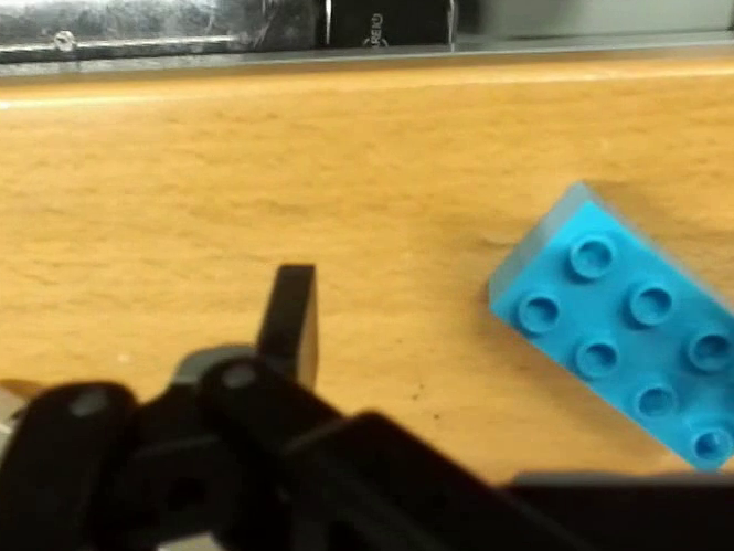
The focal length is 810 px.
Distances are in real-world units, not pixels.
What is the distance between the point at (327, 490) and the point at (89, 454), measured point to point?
2.9 cm
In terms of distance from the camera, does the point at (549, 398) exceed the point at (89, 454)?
yep
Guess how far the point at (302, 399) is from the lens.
Somewhere near 10.9 cm.
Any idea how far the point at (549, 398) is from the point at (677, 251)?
Estimated: 5.0 cm.
